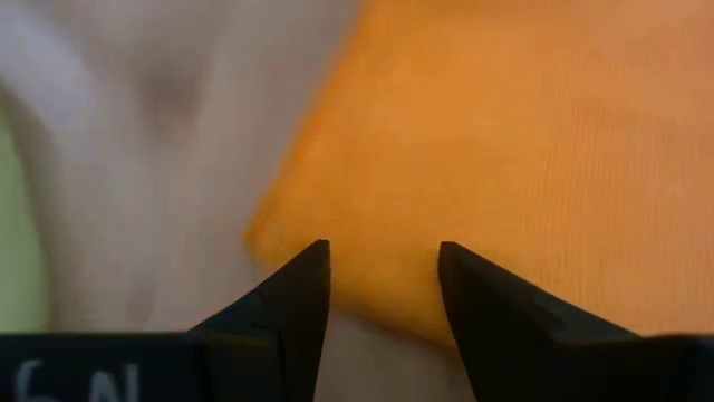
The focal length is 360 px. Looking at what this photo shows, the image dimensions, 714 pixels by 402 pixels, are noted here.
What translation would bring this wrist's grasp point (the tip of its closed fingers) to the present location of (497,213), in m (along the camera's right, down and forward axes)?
(0.033, -0.015, 0.005)

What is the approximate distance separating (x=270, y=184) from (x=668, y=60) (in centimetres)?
14.7

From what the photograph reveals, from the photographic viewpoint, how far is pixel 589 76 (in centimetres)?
12.8

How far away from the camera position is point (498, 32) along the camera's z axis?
136 mm

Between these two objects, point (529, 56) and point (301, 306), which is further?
point (529, 56)

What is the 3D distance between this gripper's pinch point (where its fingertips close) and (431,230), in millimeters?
16

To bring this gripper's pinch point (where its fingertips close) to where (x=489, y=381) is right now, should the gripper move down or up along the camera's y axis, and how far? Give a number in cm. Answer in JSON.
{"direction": "down", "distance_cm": 1.9}

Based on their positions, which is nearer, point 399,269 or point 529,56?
point 399,269

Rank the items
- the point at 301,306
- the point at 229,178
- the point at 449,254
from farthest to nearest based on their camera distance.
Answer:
the point at 229,178 > the point at 449,254 > the point at 301,306

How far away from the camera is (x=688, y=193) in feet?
0.362

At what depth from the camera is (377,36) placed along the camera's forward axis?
13.9cm

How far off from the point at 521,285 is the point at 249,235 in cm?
7.7

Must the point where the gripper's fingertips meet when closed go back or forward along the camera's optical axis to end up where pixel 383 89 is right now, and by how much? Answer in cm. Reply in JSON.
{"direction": "forward", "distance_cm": 2.1}

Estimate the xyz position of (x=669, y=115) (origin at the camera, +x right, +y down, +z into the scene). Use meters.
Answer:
(0.105, -0.029, 0.120)

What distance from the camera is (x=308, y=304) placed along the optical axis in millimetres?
79

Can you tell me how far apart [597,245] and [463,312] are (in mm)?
52

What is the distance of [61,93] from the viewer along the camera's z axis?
0.137m

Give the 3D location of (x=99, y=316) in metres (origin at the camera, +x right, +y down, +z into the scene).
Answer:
(-0.075, 0.033, 0.104)

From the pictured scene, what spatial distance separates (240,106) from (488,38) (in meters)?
0.096

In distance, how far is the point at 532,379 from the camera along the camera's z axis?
0.060 m

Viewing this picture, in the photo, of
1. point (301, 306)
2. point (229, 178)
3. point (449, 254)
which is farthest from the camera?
point (229, 178)

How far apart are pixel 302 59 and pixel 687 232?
0.138 metres

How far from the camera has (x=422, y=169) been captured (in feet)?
0.393

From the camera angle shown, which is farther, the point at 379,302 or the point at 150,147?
the point at 150,147

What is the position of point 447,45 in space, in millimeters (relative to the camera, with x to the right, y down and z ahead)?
(34, -59, 136)

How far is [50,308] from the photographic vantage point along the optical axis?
0.337 ft

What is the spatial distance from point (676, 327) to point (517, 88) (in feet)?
0.282
